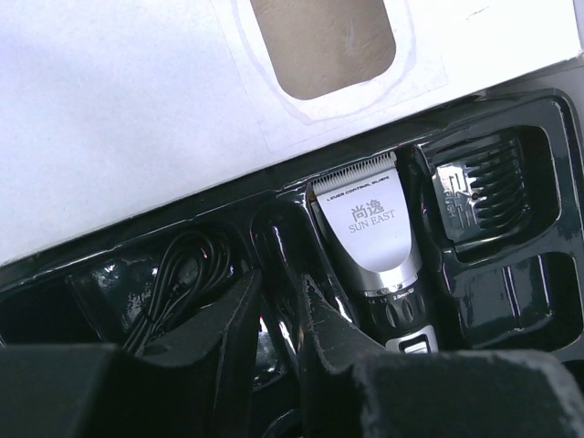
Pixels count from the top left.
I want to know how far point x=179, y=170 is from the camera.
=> about 4.9 inches
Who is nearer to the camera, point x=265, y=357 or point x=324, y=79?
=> point x=324, y=79
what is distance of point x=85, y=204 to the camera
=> about 4.9 inches
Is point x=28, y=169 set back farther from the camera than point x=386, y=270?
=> no
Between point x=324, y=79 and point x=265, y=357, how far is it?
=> about 5.1 inches
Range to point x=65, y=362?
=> about 1.3 inches
